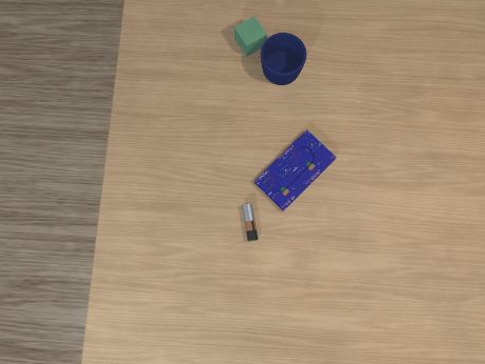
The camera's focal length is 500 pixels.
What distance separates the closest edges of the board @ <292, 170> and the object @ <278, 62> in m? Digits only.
0.074
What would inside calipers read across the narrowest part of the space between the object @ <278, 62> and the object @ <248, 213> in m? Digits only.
0.178
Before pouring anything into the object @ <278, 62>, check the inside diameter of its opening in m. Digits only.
0.057
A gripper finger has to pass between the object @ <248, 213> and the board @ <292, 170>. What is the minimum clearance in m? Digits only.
0.024
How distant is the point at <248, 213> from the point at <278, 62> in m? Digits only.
0.228
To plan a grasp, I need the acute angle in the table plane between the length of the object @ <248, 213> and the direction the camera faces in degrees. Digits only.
7
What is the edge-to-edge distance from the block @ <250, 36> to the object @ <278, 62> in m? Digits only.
0.010
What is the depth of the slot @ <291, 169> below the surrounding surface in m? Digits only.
0.005
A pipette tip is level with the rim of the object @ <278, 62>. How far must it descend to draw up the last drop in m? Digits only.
0.043
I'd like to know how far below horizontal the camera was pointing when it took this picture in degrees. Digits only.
78
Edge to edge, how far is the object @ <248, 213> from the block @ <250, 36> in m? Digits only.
0.220
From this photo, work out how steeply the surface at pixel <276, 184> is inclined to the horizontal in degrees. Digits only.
1
